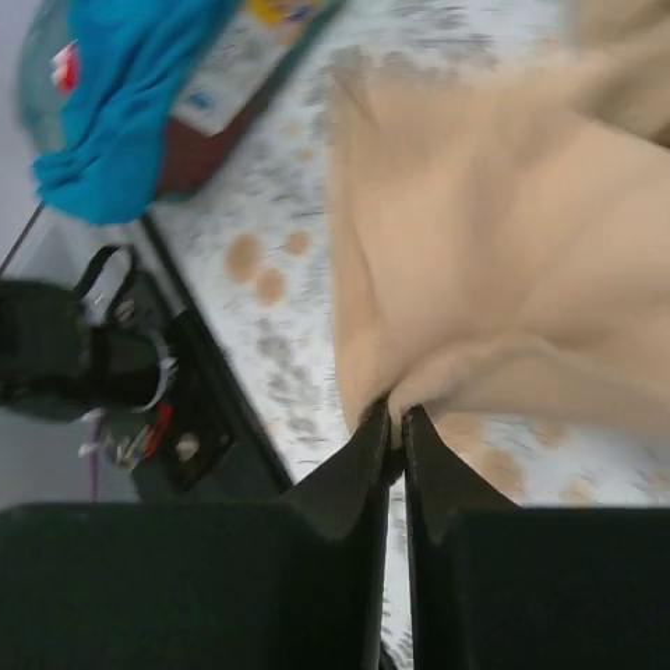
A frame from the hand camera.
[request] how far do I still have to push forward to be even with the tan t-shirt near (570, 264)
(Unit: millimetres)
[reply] 84
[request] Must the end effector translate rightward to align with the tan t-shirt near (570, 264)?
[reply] Yes.
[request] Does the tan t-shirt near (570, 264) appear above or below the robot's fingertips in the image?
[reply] Above.
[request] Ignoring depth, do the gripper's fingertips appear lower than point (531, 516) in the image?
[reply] No.
